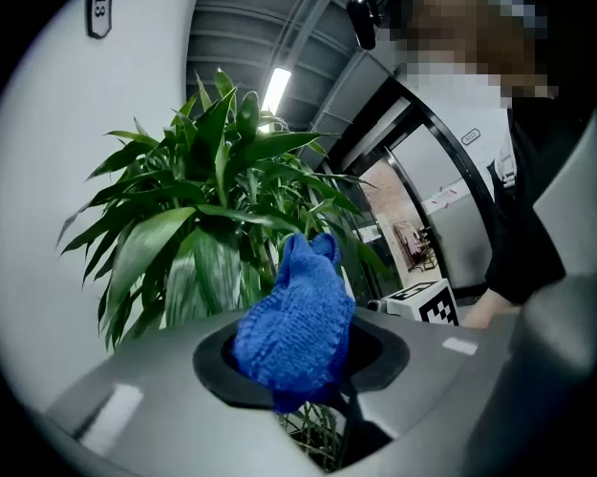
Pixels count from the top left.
<question>closer to camera: the cloth seen at (297, 326) or the spot at (330, 142)? Reply in plain English.</question>
<answer>The cloth seen at (297, 326) and the spot at (330, 142) differ in depth, and the closer of them is the cloth seen at (297, 326).</answer>
<question>Give the depth of the spot at (312, 158) relative to the camera. Reply in plain English.</question>
<answer>The range from the camera to the spot at (312, 158) is 2.49 meters.</answer>
<question>Which of the two, the spot at (287, 113) or the spot at (253, 136), is further from the camera? Reply in plain English.</question>
<answer>Between the spot at (287, 113) and the spot at (253, 136), the more distant from the lens is the spot at (287, 113).</answer>
<question>Depth-wise, which is further back, the spot at (370, 135) or the spot at (245, 163)? Reply in plain English.</question>
<answer>Comparing how far the spot at (370, 135) and the spot at (245, 163) are from the camera, the farther is the spot at (370, 135).</answer>
<question>Give the depth of the spot at (373, 282) relative to the camera. Reply in plain English.</question>
<answer>The camera sees the spot at (373, 282) at a depth of 2.04 meters.</answer>
